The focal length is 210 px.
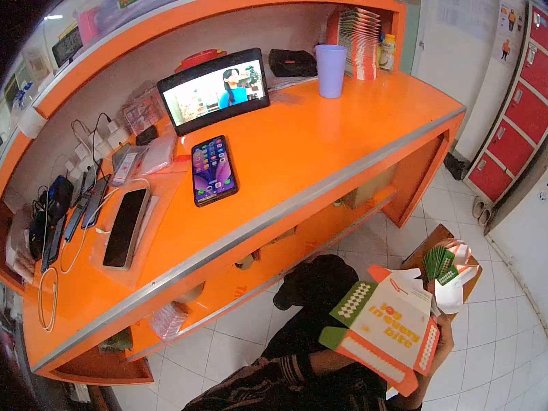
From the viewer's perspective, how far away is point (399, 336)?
20.2 centimetres

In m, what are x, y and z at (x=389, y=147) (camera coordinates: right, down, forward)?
(0.224, -0.117, 0.358)

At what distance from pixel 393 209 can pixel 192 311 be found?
4.058 feet

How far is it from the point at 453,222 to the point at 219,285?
4.894 feet

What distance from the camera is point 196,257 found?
284 millimetres

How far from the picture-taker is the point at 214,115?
18.95 inches

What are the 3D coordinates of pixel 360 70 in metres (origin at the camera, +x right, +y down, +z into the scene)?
(0.273, -0.457, 0.553)

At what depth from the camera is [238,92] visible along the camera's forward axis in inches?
17.87

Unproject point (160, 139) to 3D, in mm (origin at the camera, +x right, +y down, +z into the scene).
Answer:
(-305, -175, 482)

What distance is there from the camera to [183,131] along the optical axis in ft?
1.596

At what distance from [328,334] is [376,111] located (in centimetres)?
84.8

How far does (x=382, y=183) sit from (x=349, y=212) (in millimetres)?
241

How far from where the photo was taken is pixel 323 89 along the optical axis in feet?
1.555

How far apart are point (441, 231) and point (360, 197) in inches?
18.72

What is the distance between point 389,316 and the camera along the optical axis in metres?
0.232

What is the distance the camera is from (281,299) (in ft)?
2.707

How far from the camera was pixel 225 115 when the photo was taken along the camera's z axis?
48.8 cm

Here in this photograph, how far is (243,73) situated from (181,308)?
38.91 inches
